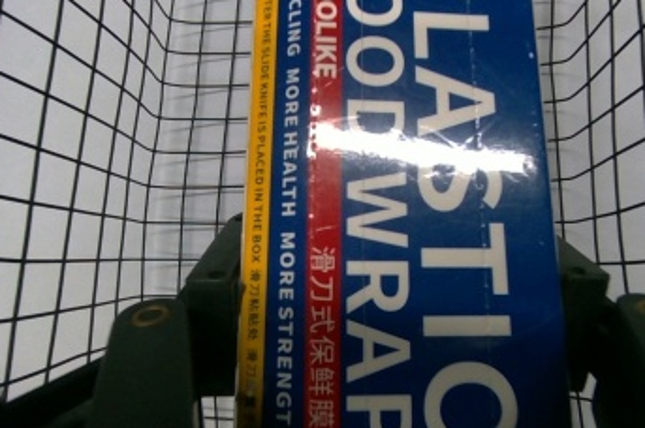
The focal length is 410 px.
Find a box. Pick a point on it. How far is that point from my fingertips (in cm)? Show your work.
Where the fingertips would meet: pixel (375, 237), depth ≈ 11.2 cm
Box: pixel (401, 327), depth ≈ 5.7 cm
Forward = object depth − fingertip depth = 5.7 − 11.2 = -5.5 cm
Right of the fingertips ≈ -0.1 cm
Down from the fingertips ≈ 0.9 cm
Distance = √(forward² + right² + down²) = √((-5.5)² + (-0.1)² + 0.9²) = 5.6 cm
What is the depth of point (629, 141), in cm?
13.0
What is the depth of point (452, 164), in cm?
6.1
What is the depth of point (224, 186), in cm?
14.8
